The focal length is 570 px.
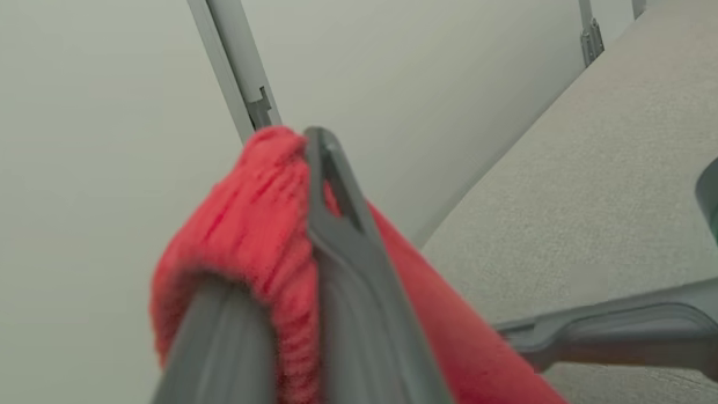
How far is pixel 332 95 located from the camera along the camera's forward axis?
85.1 centimetres

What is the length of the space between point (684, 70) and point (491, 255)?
0.40 m

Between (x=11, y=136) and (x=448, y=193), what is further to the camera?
(x=448, y=193)

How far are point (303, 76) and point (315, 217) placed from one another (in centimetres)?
75.1

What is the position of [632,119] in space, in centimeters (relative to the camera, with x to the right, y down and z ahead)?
(31.4, -9.6, 66.3)

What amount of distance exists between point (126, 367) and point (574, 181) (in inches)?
20.91

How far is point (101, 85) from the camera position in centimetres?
58.0

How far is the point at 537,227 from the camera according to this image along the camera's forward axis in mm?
560

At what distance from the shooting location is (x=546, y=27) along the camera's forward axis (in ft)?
4.47

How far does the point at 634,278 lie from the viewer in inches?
18.55

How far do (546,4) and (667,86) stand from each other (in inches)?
28.82

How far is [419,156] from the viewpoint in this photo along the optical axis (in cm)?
103.9

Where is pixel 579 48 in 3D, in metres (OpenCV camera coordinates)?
(0.596, -0.416, 1.519)

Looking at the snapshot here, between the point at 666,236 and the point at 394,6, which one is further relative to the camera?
the point at 394,6

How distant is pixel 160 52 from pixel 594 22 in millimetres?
1326

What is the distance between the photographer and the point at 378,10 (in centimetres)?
90.1

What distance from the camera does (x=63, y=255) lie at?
581mm

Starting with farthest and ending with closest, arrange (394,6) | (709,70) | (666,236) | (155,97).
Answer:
(394,6)
(709,70)
(155,97)
(666,236)

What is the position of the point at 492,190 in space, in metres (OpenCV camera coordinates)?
(0.151, -0.016, 0.660)

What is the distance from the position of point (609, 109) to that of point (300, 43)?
414 mm

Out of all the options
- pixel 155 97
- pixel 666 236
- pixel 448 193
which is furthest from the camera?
pixel 448 193

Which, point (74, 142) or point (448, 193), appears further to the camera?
point (448, 193)

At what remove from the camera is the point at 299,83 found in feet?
2.61
